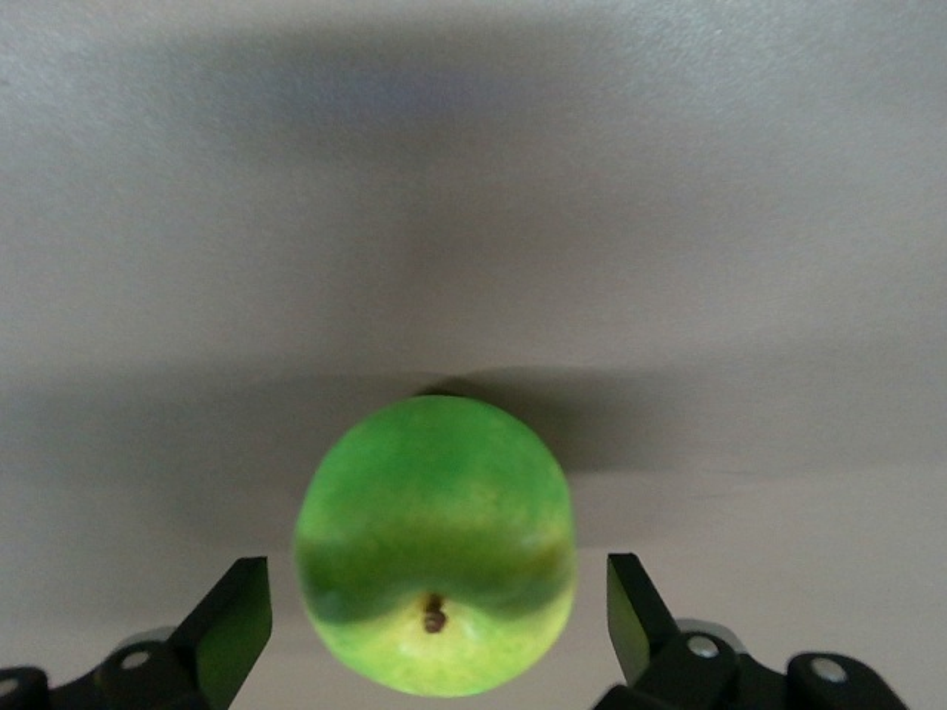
In the wrist view, the vertical jog that puts the tool tip in line with the apple is 1.4 cm up.
